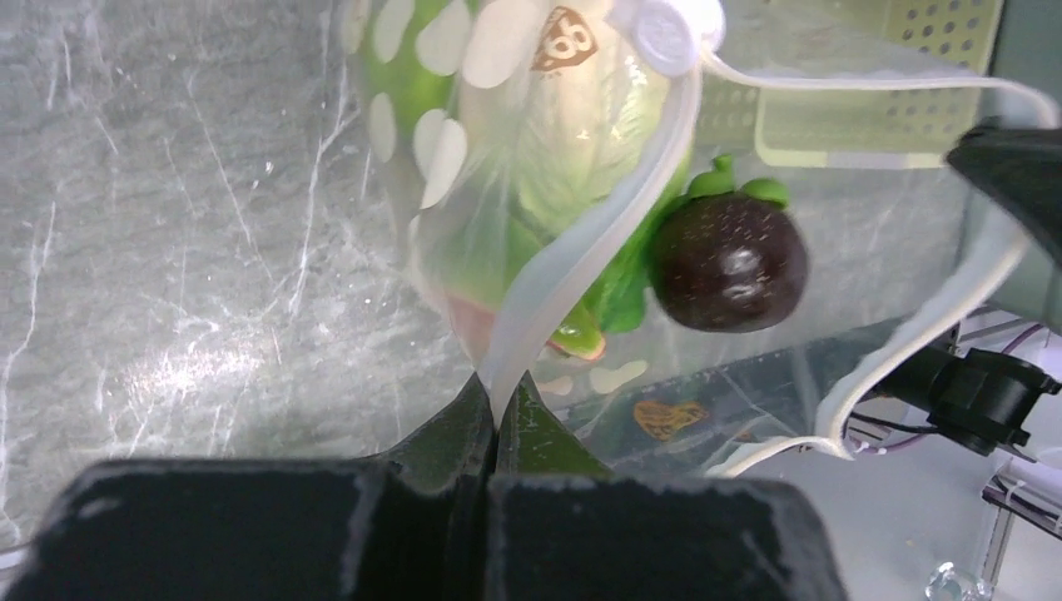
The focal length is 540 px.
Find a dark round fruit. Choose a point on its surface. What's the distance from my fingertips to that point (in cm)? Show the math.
Where the fingertips would meet: pixel (507, 367), depth ≈ 14.9 cm
Dark round fruit: pixel (728, 253), depth ≈ 20.2 cm
Forward = object depth − fingertip depth = 20.2 − 14.9 = 5.3 cm
Right of the fingertips ≈ 8.0 cm
Down from the fingertips ≈ -3.6 cm
Straight-line distance = √(forward² + right² + down²) = √(5.3² + 8.0² + (-3.6)²) = 10.2 cm
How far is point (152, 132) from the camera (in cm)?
29.7
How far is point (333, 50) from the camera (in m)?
0.318
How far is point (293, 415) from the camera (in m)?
0.369
